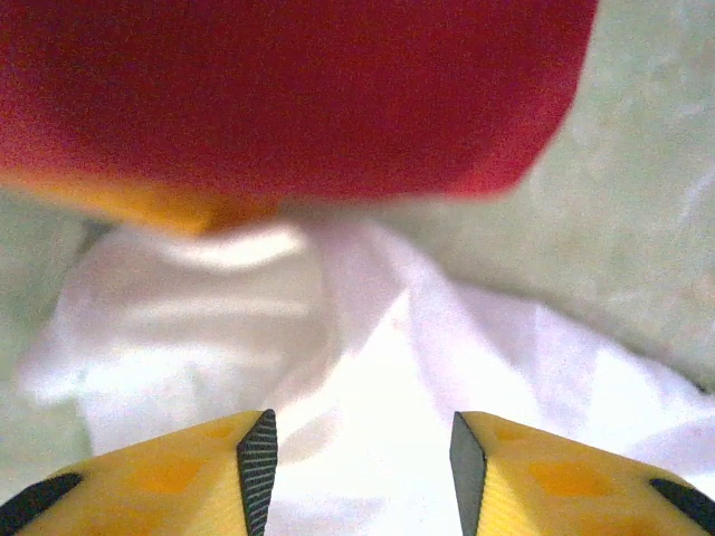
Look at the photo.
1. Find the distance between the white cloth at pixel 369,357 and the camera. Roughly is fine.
About 0.15 metres
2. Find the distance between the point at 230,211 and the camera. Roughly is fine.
About 0.09 metres
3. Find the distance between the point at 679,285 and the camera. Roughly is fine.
About 0.20 metres
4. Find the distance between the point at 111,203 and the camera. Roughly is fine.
About 0.08 metres
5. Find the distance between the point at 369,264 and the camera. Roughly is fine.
About 0.14 metres
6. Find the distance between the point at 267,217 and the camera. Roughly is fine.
About 0.12 metres
